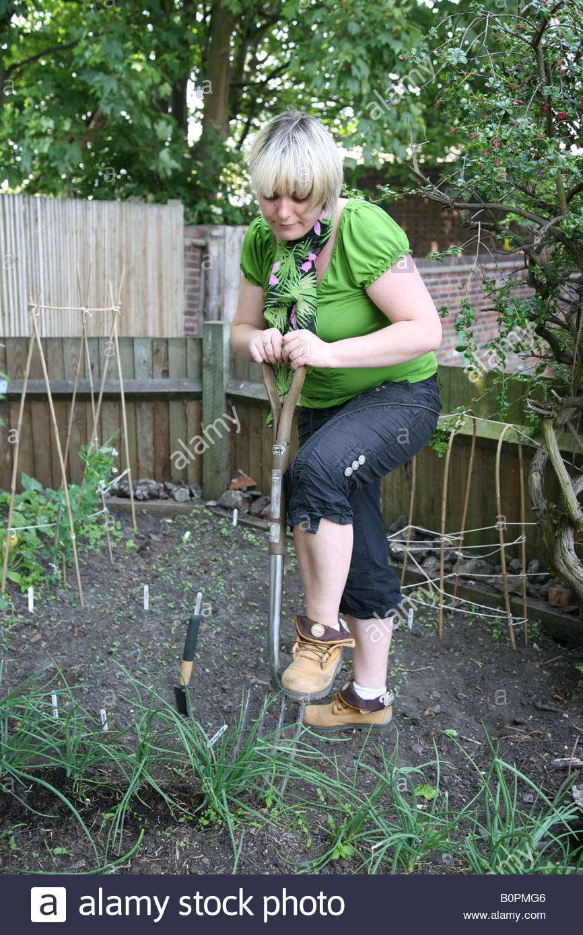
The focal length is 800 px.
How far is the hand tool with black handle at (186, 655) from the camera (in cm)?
215.0
